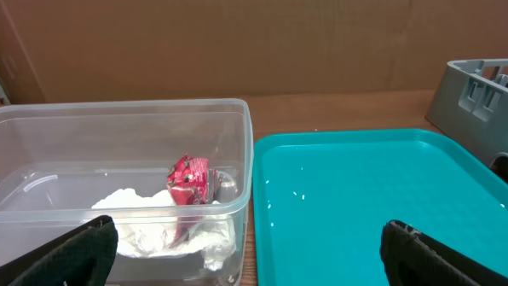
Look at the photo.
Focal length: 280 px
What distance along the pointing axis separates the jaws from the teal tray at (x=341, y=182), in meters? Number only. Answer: 0.223
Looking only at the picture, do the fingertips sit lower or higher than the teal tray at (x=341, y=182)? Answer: lower
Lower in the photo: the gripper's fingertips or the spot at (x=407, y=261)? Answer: the spot at (x=407, y=261)
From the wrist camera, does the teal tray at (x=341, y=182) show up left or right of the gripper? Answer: right
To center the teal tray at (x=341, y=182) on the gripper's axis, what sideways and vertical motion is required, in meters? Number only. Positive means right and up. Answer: 0.117, -0.142
